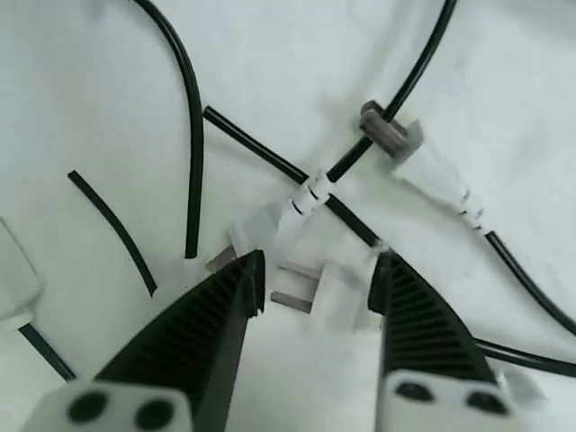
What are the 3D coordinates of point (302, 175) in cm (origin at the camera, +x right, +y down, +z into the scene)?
(0.7, -1.2, 14.0)

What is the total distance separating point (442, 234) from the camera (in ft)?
0.452

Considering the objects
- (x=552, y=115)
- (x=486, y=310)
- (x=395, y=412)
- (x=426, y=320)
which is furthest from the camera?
(x=486, y=310)

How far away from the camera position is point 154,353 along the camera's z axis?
8.8cm

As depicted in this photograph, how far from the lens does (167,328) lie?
3.76 inches

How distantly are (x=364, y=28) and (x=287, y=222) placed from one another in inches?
2.61

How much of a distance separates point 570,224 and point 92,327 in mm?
182

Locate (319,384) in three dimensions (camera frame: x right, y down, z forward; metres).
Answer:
(0.015, 0.070, 0.164)

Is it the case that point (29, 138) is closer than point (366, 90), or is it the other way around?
point (366, 90)

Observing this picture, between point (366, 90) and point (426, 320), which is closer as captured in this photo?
point (426, 320)

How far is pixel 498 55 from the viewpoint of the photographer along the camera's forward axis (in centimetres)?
12.1

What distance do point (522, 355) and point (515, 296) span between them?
0.068 feet

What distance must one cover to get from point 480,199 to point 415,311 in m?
0.054

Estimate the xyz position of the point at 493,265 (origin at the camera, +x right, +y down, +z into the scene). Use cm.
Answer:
(7.0, 1.9, 13.8)

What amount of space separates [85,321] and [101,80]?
9.9 cm

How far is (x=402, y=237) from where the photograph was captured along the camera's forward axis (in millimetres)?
141

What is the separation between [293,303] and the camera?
154mm

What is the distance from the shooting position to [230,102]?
0.454 feet

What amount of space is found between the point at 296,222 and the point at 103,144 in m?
0.076

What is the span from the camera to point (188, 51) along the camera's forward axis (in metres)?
0.136

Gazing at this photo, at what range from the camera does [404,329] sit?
3.70 inches

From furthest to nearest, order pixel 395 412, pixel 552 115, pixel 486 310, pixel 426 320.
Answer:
pixel 486 310 > pixel 552 115 > pixel 426 320 > pixel 395 412

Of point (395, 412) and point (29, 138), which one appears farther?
point (29, 138)
